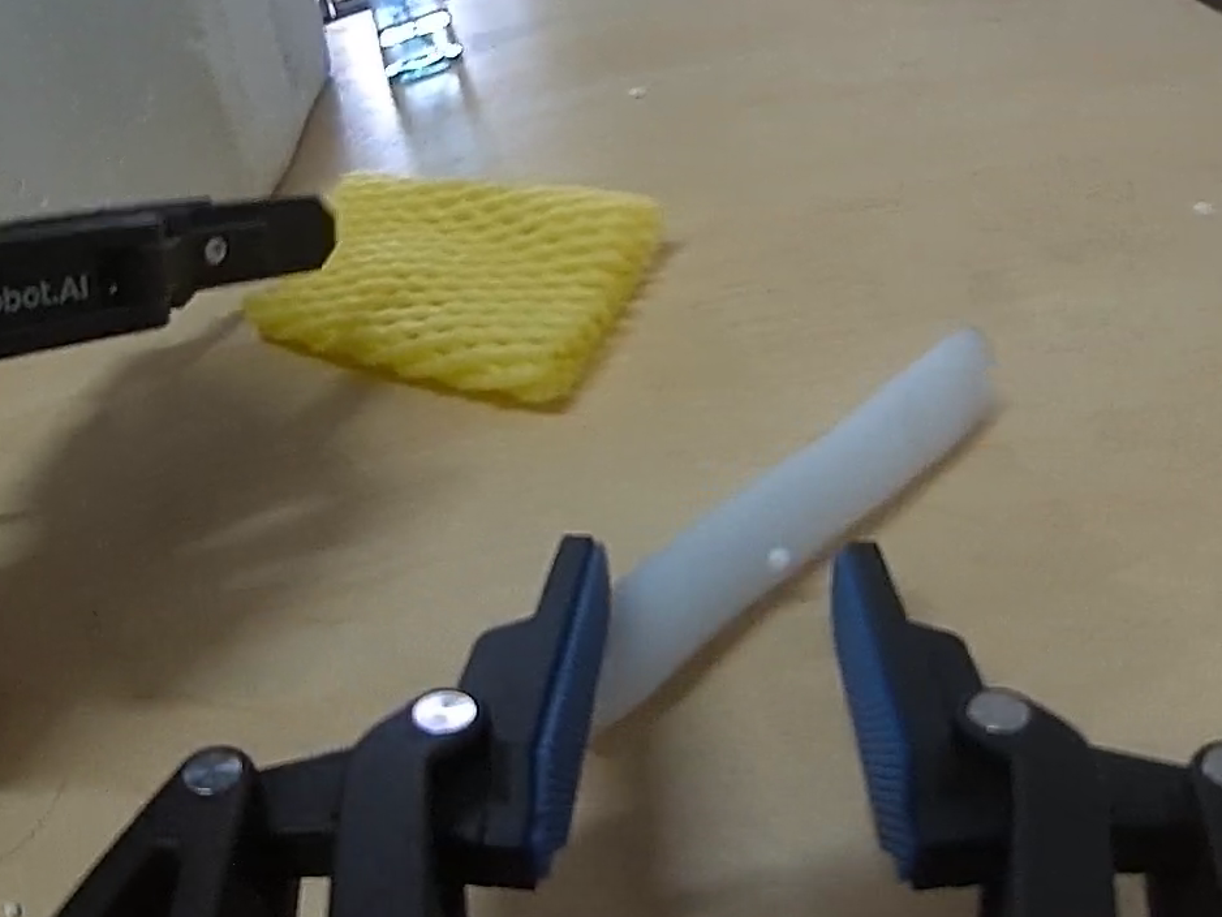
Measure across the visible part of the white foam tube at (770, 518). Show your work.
Real size ≈ 1.8 cm
Edge pixels: (746, 487), (809, 566)
Apparent size = √((809 - 746)² + (566 - 487)²) = 101 px
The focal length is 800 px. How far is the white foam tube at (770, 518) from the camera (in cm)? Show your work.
Depth = focal length × real size / apparent size = 800 × 1.8 / 101 = 14.3 cm
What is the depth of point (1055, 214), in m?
0.22
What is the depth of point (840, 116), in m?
0.28
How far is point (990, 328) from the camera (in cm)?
18.7
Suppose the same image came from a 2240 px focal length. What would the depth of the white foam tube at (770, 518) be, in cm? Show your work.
Depth = focal length × real size / apparent size = 2240 × 1.8 / 101 = 39.9 cm
